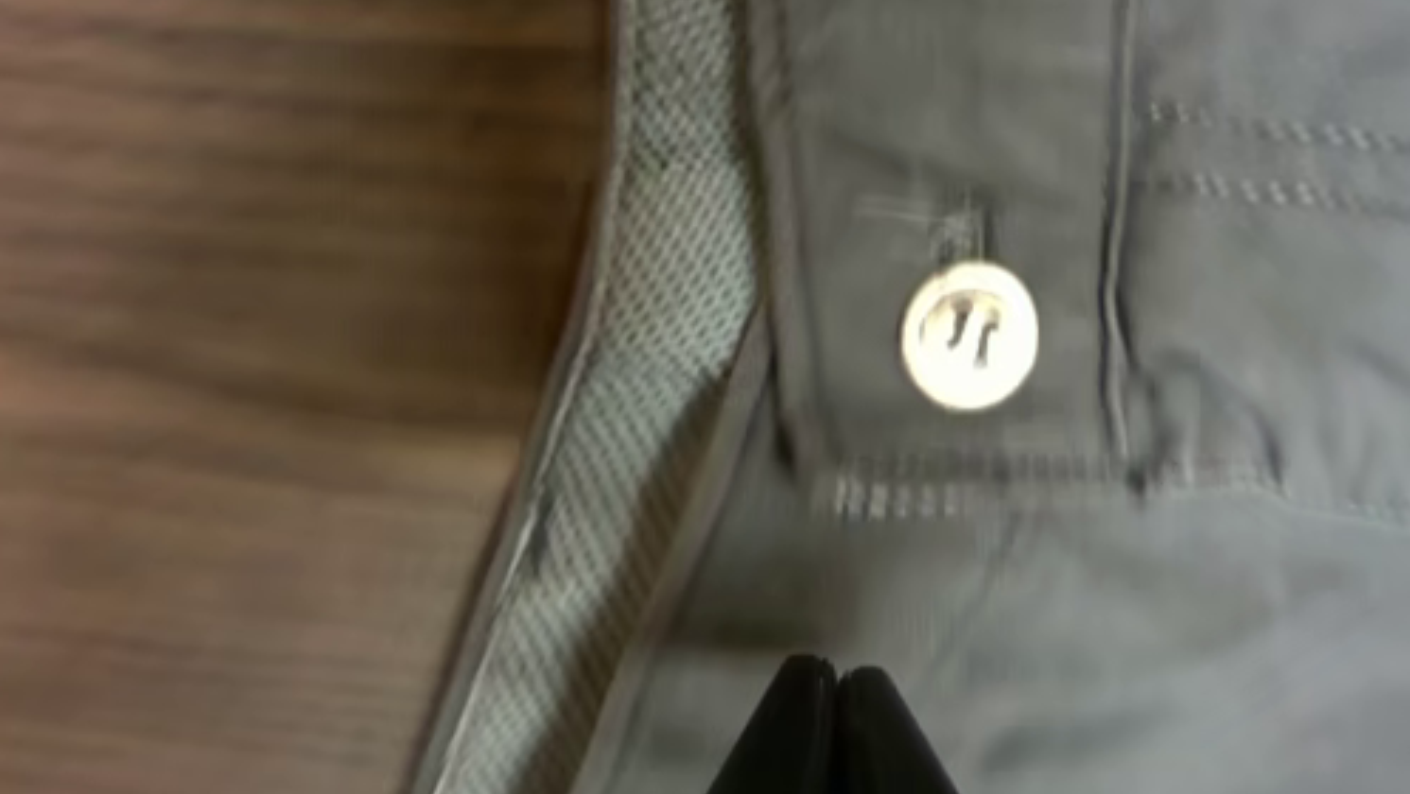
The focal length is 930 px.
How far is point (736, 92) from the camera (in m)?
0.10
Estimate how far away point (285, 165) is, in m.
0.09
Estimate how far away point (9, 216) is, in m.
0.09
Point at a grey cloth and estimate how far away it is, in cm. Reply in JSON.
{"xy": [1286, 596], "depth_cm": 12.6}
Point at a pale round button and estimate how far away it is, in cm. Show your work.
Location: (971, 316)
Edges: (970, 262), (970, 409)
Apparent span = 409 - 262 = 147 px
Real span ≈ 1.8 cm
Depth = focal length * real span / apparent span = 930 * 1.8 / 147 = 11.4 cm
